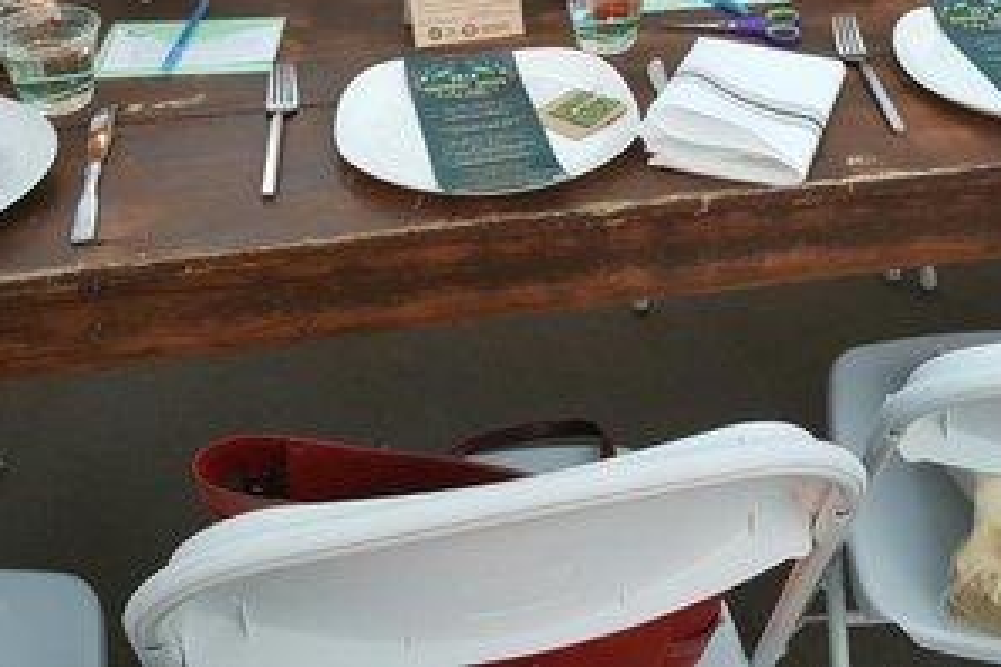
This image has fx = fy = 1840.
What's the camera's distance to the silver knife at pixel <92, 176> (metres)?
1.564 metres
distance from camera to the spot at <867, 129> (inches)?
65.3 inches
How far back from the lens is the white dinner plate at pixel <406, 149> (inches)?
62.9 inches
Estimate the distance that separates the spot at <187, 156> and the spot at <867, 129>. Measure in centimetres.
60.1 centimetres
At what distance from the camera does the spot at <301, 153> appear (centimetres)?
161.4 centimetres
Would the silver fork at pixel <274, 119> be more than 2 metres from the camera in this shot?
no
